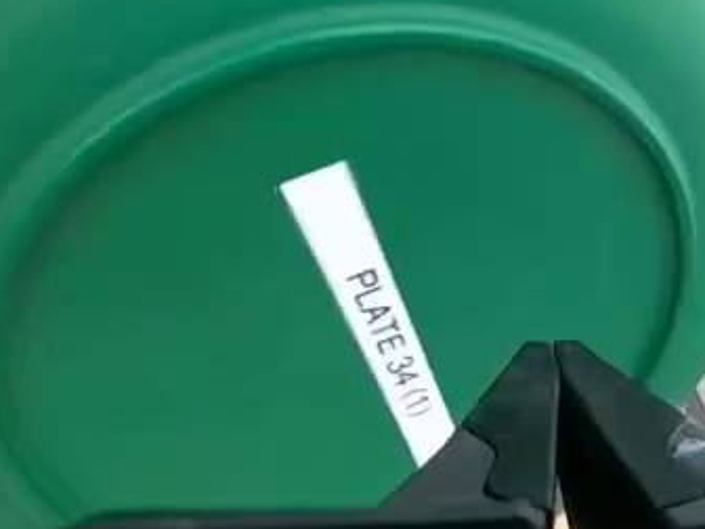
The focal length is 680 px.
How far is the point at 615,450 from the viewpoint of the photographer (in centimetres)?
6.5

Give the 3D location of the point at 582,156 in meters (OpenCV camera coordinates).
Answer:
(0.047, -0.022, 0.134)

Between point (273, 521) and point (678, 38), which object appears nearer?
point (273, 521)

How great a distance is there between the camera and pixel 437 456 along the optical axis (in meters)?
0.07

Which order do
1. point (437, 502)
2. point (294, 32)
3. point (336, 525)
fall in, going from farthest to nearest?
point (294, 32), point (437, 502), point (336, 525)

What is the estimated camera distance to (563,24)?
12.2 centimetres

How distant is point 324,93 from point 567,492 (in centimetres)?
7.7

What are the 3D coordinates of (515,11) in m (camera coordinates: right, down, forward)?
(0.030, -0.046, 0.120)

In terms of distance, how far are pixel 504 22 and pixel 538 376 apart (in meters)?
0.07

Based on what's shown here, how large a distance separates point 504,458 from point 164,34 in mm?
88

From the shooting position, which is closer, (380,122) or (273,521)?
(273,521)

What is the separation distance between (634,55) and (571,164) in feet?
0.08

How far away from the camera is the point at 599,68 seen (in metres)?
0.13

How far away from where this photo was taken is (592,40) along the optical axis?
4.90 inches

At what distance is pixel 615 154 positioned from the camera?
135mm

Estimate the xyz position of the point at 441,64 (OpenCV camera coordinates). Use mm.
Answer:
(16, -36, 121)

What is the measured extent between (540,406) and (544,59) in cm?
7.1

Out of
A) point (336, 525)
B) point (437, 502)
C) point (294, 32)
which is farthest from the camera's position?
point (294, 32)

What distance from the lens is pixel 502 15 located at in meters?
0.12

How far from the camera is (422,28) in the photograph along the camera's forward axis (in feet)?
0.38

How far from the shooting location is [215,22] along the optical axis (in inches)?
4.55

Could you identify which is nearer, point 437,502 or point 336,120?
point 437,502

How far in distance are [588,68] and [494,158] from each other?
0.082ft
